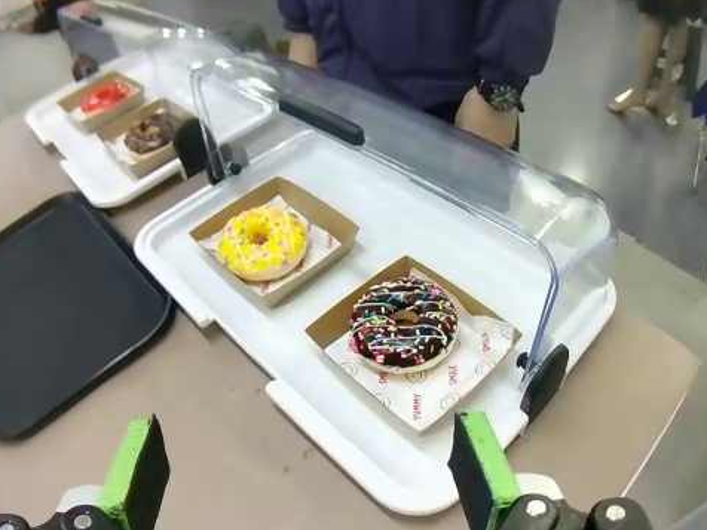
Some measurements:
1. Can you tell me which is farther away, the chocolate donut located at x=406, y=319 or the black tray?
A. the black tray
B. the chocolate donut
A. the black tray
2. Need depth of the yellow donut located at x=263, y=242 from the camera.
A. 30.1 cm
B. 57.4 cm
B. 57.4 cm
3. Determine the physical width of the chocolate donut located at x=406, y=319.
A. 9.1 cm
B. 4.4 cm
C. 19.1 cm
A. 9.1 cm
